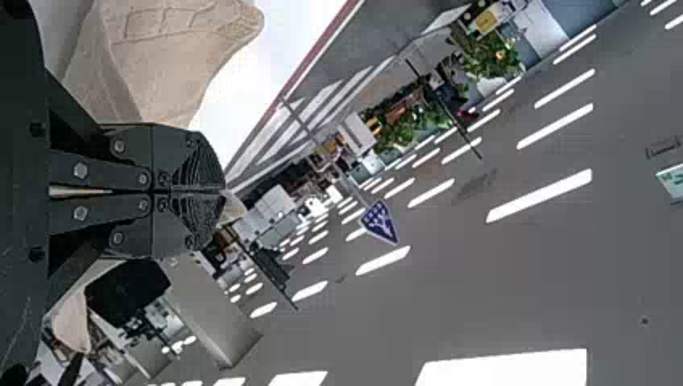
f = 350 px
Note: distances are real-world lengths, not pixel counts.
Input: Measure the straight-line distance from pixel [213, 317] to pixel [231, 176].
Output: approximately 9.3 feet
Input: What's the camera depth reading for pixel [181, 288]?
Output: approximately 21.3 feet
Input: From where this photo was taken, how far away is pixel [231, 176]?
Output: approximately 18.6 feet
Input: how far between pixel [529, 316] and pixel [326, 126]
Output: approximately 20.6 feet
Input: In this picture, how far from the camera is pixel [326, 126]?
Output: approximately 26.5 feet
